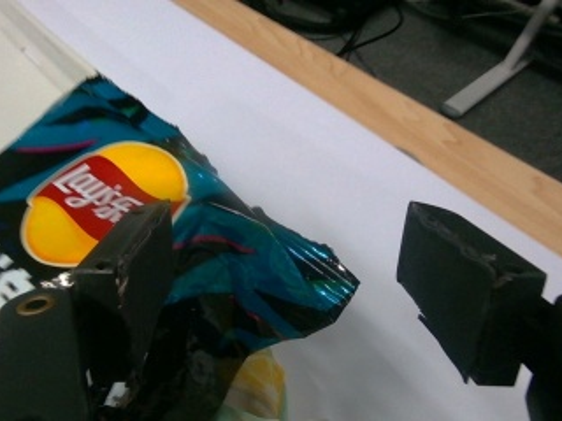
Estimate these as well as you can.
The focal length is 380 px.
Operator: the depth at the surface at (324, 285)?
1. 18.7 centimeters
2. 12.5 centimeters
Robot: 2
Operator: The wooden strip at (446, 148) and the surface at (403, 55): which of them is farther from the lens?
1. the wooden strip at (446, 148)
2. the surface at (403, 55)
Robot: 2
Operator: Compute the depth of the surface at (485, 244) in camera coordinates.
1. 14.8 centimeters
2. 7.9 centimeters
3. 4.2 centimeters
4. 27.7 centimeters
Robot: 2
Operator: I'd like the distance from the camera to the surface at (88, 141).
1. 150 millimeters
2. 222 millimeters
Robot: 1
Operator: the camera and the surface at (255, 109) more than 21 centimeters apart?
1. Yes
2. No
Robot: 1
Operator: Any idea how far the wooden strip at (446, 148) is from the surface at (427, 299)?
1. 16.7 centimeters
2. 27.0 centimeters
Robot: 2
